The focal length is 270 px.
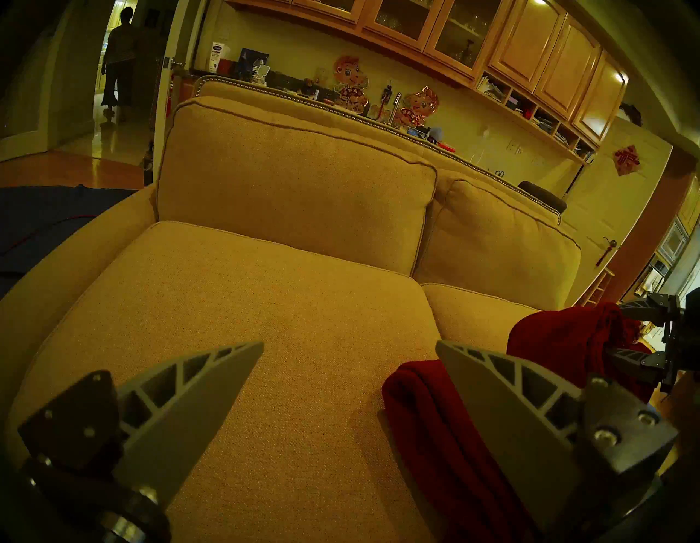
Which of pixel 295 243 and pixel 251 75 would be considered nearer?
pixel 295 243

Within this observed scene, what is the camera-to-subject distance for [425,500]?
0.762 feet

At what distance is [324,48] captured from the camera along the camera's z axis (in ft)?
5.44

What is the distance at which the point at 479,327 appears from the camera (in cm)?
54.8

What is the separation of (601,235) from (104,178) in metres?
3.99

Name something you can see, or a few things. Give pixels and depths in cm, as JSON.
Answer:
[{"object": "blanket", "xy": [428, 417], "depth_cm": 25.3}]

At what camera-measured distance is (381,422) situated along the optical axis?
29.1 centimetres

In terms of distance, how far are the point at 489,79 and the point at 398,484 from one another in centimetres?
227.8

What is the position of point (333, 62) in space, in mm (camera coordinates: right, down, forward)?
(-118, -1501, 1718)

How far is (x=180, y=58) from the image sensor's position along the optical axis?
57.17 inches

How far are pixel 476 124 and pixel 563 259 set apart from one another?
5.730 ft

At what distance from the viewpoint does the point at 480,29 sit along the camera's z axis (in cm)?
141.0

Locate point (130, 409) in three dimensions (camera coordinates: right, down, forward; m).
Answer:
(-0.057, 0.035, 0.057)

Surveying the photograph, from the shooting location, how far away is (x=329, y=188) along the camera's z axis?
22.27 inches

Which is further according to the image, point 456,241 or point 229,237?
point 456,241

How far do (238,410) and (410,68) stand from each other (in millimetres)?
2296

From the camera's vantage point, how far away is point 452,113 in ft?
6.45
